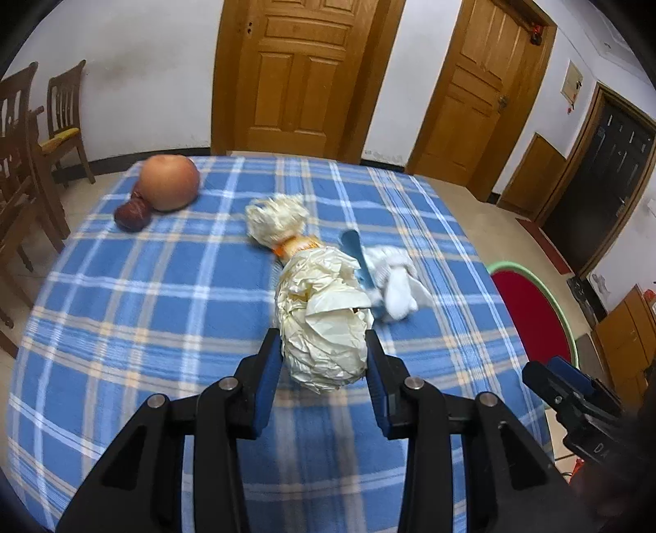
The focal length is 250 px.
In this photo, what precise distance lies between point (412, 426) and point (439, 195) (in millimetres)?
1995

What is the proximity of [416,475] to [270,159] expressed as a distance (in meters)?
0.42

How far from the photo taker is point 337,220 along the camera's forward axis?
0.955 ft

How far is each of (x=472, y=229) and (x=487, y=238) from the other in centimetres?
12.9

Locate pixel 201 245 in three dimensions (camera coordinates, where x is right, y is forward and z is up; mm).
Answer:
(-121, 228, 26)

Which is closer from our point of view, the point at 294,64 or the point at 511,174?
the point at 294,64

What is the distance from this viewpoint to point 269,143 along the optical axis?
1.59m

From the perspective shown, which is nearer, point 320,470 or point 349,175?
point 320,470

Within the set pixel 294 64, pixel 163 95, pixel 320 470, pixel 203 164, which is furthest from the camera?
pixel 294 64

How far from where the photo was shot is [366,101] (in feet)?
4.13

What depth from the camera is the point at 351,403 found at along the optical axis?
0.16 m

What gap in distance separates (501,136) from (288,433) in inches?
96.31

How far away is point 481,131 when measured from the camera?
1.61 metres

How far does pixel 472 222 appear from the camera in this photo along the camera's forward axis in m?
1.61

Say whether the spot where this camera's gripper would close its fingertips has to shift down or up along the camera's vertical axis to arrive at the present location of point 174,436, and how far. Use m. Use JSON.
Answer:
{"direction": "down", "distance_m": 0.017}

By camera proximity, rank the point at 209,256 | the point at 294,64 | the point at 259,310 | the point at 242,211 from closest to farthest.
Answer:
the point at 259,310, the point at 209,256, the point at 242,211, the point at 294,64

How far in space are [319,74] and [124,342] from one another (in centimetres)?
172.4

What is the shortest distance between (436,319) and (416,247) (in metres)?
0.10

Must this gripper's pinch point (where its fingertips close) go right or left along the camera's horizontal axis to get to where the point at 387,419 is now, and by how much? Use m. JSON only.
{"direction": "right", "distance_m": 0.019}

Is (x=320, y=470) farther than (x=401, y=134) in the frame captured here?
No

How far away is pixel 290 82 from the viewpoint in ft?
4.20

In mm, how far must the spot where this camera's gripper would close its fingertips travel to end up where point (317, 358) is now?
35

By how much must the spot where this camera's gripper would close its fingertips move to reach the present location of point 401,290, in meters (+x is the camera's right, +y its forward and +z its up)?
(0.060, 0.061, 0.020)

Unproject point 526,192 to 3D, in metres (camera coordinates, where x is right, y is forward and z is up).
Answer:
(2.064, 1.874, 0.807)

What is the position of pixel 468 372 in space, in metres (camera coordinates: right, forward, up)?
(0.130, 0.188, -0.091)

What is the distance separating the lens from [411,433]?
6.0cm

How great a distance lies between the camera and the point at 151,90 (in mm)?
918
